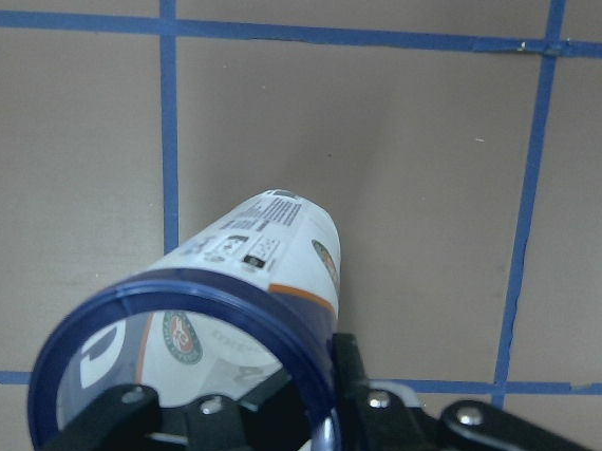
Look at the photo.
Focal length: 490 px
### teleop check: sideways distance from claw to the tennis ball bucket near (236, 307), in m?
It's 0.025 m to the left.

### vertical offset, wrist-cam image, gripper line to the tennis ball bucket
Report lengths in m.
It's 0.029 m up.

